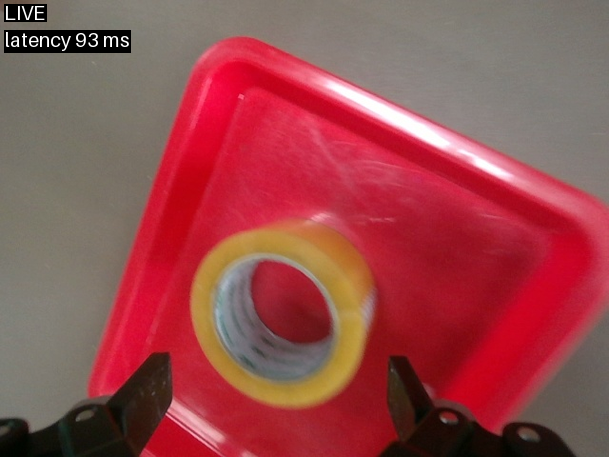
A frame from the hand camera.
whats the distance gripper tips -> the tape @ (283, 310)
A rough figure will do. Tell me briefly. It measures 0.11 m.
